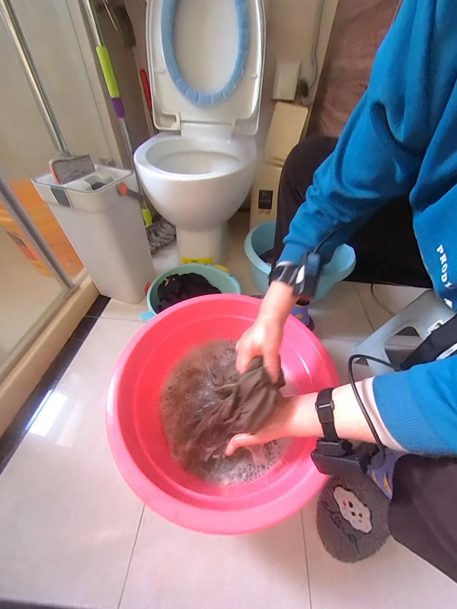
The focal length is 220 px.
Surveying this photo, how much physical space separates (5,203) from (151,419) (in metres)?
0.611

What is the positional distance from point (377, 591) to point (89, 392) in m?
0.683

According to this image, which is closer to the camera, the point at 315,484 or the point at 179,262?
the point at 315,484

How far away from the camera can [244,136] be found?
822 millimetres

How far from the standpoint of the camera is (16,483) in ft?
1.407

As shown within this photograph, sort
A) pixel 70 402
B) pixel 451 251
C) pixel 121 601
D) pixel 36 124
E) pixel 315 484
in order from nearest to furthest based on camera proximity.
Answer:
pixel 451 251
pixel 315 484
pixel 121 601
pixel 70 402
pixel 36 124

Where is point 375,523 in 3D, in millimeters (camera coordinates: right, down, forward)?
(254, 379, 379)

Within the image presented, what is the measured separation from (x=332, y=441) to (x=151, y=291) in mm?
604

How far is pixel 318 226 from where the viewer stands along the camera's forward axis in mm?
343

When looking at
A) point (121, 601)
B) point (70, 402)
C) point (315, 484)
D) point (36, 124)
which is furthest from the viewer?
point (36, 124)

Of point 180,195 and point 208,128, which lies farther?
point 208,128

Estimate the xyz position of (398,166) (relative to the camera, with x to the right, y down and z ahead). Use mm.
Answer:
(183, -148, 236)

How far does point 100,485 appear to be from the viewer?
0.444 metres

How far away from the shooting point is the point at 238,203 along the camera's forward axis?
2.270 feet

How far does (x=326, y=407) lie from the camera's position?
0.309 m

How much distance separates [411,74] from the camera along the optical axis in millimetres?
166

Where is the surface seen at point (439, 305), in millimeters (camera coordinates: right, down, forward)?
(407, 2, 424)

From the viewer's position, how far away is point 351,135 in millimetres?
266

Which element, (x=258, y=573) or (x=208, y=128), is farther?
(x=208, y=128)

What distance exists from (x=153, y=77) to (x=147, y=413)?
1.076m

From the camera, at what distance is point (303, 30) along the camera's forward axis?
0.841 metres

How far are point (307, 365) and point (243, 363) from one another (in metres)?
0.197

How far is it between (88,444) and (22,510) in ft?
0.422
